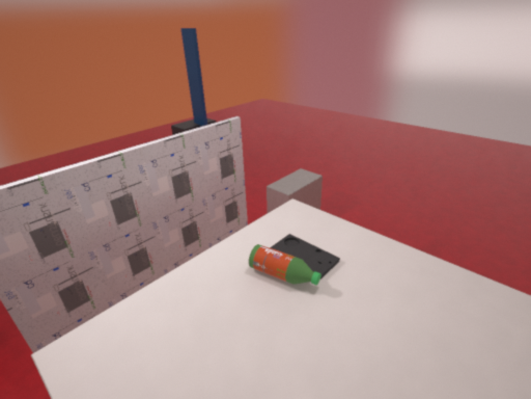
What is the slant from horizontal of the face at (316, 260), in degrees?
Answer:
0
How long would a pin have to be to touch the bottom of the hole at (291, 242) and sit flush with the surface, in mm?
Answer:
9
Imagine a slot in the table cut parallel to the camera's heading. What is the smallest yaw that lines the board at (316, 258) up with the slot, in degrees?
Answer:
46
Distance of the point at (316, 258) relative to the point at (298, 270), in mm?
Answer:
118
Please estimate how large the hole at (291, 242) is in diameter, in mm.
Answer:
46
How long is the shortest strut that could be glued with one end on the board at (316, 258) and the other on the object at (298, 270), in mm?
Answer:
16
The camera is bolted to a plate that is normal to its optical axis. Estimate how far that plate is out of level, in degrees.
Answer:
60
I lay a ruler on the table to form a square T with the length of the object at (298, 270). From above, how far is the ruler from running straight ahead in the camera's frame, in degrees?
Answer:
31
